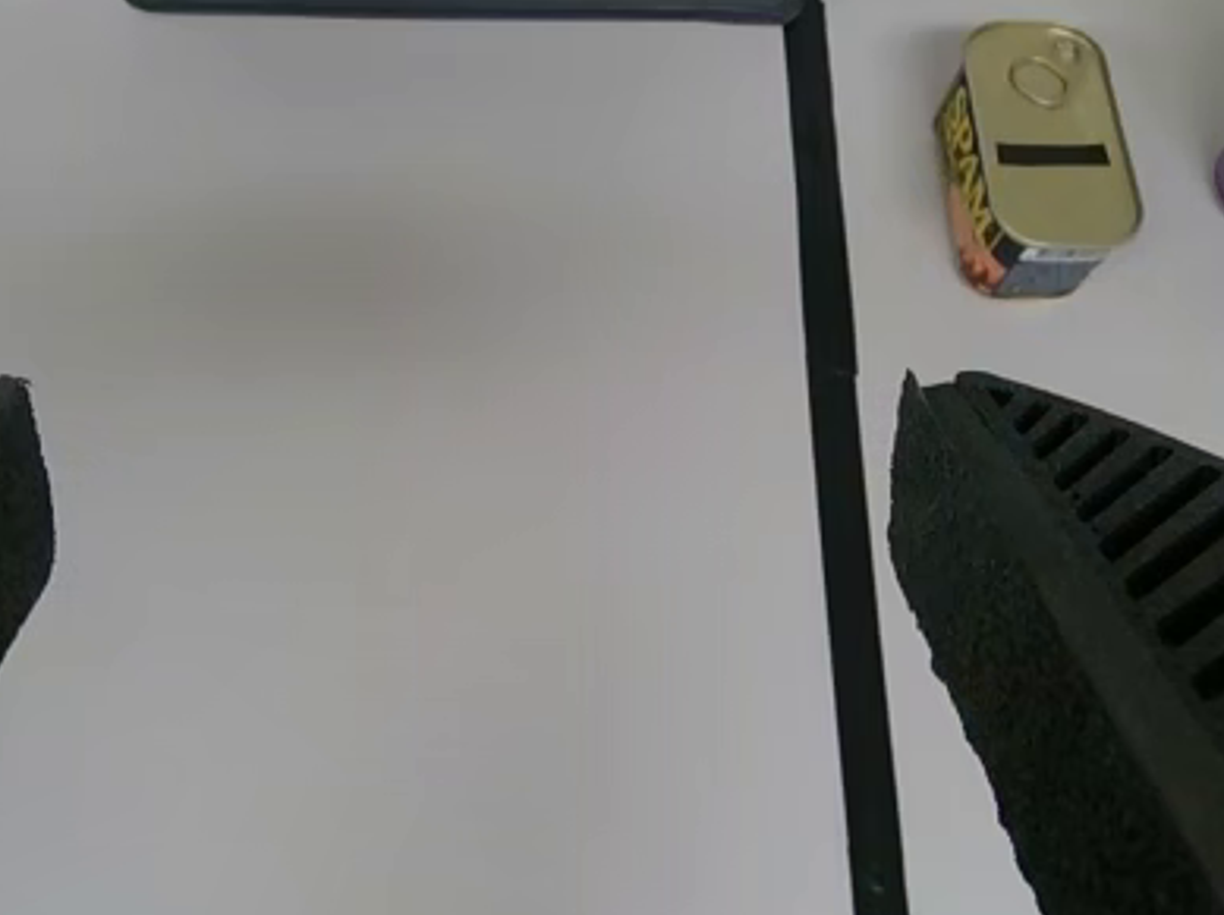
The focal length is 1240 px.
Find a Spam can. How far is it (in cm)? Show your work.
Pixel: (1036, 158)
Endpoints: (998, 23), (1065, 295)
Size in the image = sqrt((1065 - 998)^2 + (295 - 23)^2) = 280 px
True size ≈ 11.1 cm
Depth = focal length * true size / size in the image = 1240 * 11.1 / 280 = 49.2 cm
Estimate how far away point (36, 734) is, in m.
0.42
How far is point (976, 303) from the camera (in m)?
0.49
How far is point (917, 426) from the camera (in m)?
0.11
